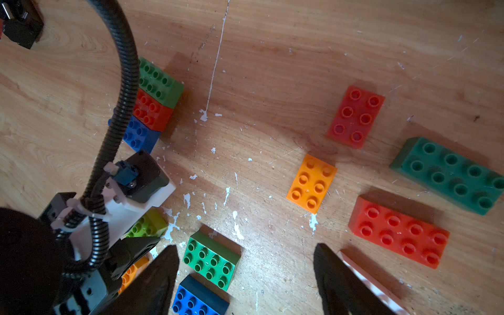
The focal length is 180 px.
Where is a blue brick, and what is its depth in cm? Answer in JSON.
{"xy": [140, 137], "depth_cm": 21.7}
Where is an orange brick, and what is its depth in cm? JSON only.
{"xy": [312, 182], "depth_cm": 17.4}
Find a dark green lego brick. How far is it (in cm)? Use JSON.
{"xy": [161, 87], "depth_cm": 21.1}
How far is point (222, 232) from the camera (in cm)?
22.3
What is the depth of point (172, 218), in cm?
24.7
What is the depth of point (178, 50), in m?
0.253
